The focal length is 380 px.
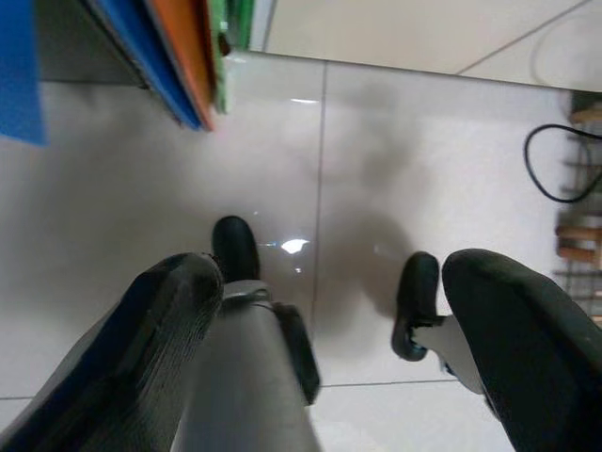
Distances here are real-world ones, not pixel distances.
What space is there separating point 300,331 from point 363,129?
1.515 ft

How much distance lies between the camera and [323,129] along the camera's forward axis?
646 millimetres

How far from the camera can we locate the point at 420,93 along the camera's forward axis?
0.667 m

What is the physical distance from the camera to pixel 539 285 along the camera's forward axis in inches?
2.84

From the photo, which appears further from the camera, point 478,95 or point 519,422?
point 478,95

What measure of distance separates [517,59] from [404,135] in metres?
0.203

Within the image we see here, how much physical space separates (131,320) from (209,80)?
0.485m

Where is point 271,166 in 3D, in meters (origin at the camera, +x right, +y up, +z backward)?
(-0.055, 0.104, -0.638)

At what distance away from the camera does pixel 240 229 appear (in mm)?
623

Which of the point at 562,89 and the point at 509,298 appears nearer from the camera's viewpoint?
the point at 509,298

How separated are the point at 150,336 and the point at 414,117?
0.680 metres

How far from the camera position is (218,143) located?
0.619m

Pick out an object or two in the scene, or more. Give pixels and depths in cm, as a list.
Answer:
- tiled floor [415, 151]: 67.6 cm

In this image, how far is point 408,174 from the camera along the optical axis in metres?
0.679

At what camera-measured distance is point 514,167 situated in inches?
27.99

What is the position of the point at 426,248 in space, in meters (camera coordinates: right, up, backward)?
(0.224, -0.037, -0.697)

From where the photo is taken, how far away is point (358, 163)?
662 millimetres

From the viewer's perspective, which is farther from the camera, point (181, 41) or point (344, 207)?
point (344, 207)
